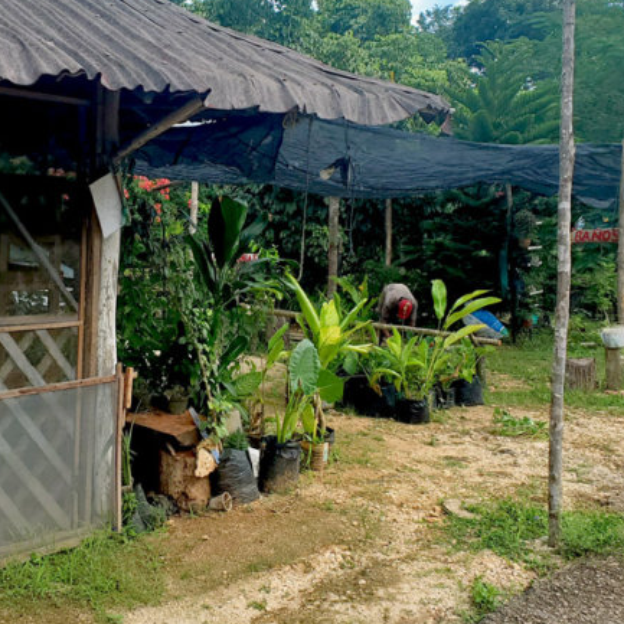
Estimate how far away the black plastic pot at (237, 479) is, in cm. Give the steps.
Edges: (235, 448), (235, 503)
Actual size ≈ 33.2 cm
Size in the image = 503 - 448 = 55 px
Focal length ≈ 820 px
Distance = focal length × actual size / size in the image = 820 × 33.2 / 55 = 495.0 cm
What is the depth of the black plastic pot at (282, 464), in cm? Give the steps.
Edges: (274, 435), (274, 493)
Actual size ≈ 36.1 cm
Size in the image = 493 - 435 = 58 px
Distance = focal length × actual size / size in the image = 820 × 36.1 / 58 = 510.4 cm
